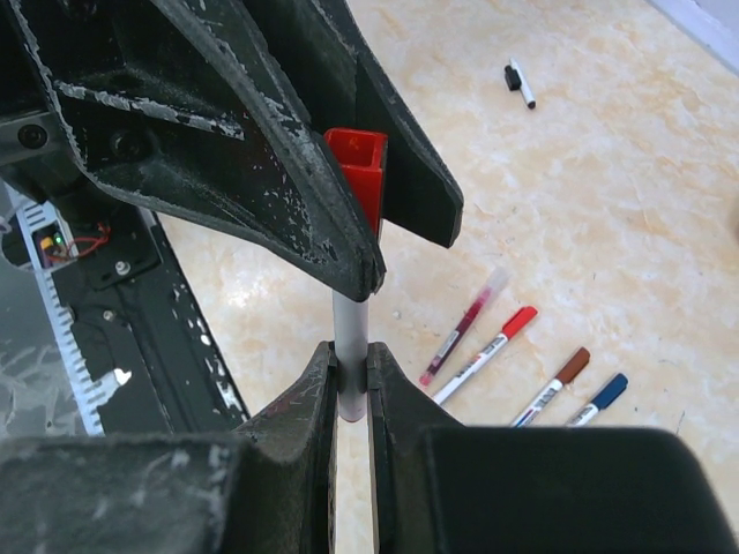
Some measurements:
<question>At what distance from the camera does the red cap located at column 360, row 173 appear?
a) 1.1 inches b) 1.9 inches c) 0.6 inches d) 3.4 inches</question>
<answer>d</answer>
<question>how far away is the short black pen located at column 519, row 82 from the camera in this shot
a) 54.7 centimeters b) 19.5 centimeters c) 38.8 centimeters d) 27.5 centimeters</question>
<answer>a</answer>
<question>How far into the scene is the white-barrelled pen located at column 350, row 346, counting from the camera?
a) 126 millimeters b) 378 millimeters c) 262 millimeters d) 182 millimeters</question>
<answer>a</answer>
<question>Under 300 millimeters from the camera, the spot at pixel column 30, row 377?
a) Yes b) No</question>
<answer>b</answer>
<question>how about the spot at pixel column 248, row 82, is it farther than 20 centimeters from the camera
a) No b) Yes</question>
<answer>a</answer>
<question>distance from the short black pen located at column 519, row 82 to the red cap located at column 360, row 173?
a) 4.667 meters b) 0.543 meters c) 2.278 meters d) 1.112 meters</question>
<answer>b</answer>
